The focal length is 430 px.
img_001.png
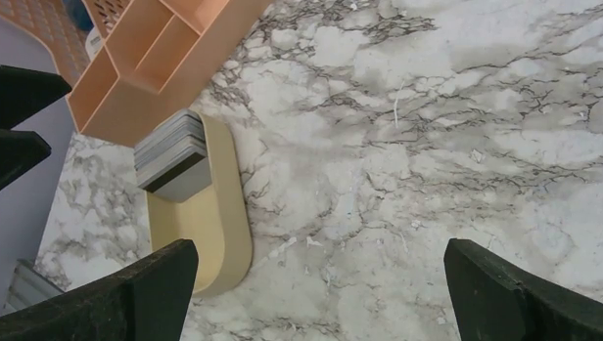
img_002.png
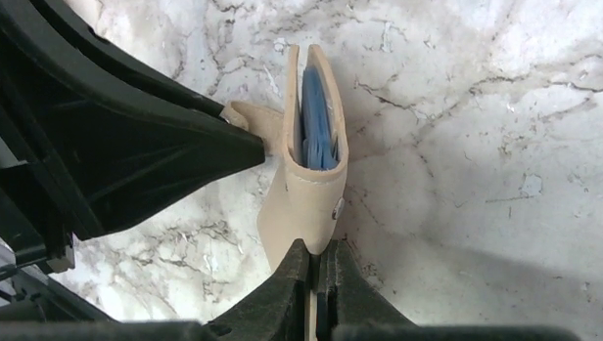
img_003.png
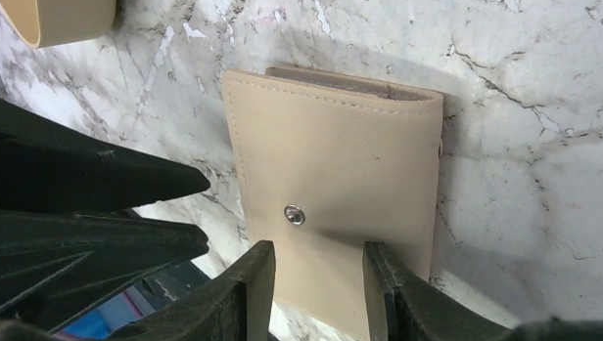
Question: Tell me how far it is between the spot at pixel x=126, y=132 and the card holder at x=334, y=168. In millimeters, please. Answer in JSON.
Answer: {"value_mm": 234}

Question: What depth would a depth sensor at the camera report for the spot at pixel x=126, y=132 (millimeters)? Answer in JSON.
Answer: {"value_mm": 326}

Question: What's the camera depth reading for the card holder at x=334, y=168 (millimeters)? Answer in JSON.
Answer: {"value_mm": 140}

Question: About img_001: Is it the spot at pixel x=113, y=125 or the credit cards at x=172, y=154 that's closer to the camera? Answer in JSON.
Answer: {"value": "credit cards at x=172, y=154"}

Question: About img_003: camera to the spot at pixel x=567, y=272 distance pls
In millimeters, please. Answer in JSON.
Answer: {"value_mm": 110}

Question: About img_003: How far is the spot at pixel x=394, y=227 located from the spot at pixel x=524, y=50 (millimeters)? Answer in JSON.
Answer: {"value_mm": 65}

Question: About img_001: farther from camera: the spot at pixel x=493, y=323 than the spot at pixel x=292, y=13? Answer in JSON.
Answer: {"value": false}

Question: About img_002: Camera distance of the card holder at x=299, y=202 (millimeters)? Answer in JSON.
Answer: {"value_mm": 140}

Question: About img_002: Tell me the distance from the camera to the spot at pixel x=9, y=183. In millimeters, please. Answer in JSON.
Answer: {"value_mm": 142}

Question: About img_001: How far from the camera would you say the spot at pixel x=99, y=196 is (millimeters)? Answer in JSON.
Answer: {"value_mm": 600}

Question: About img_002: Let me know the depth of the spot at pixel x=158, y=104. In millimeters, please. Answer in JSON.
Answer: {"value_mm": 170}

